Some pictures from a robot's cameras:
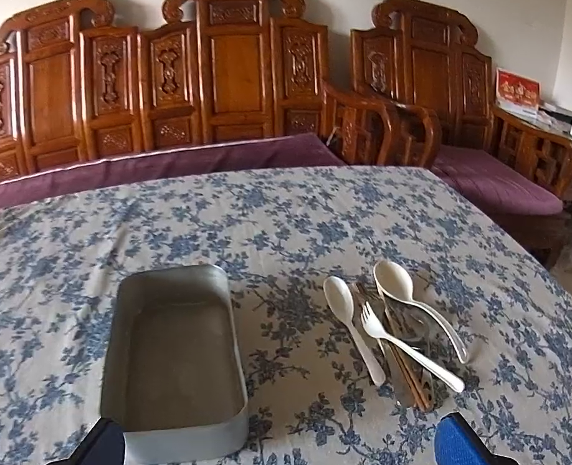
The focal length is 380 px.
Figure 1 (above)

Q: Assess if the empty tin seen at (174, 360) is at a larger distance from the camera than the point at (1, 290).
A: no
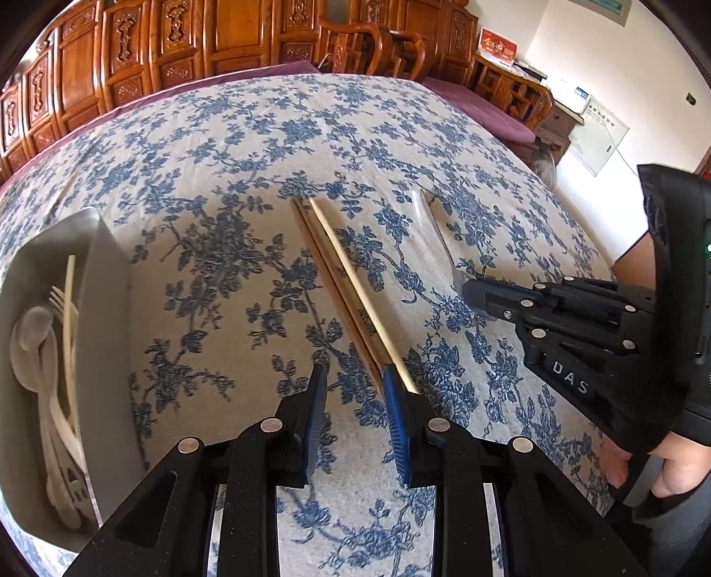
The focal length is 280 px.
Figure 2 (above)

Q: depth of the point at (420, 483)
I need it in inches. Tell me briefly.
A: It's 2.3 inches away.
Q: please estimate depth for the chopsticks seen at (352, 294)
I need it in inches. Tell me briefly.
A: Roughly 7.1 inches.
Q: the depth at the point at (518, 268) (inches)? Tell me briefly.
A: Roughly 8.9 inches from the viewpoint.
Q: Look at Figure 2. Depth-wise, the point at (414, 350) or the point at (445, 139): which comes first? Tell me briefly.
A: The point at (414, 350).
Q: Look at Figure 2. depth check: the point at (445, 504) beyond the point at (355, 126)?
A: no
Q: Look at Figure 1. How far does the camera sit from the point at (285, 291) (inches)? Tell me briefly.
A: Maybe 18.7 inches.
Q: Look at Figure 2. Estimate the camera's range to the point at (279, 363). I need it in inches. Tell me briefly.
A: Roughly 5.8 inches from the viewpoint.
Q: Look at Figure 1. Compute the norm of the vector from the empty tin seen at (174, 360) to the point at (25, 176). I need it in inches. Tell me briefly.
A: About 51.4 inches.
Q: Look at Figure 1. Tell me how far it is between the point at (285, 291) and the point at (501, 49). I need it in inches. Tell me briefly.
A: Around 71.0 inches, point to point.
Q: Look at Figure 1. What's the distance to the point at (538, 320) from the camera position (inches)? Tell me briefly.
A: About 17.5 inches from the camera.
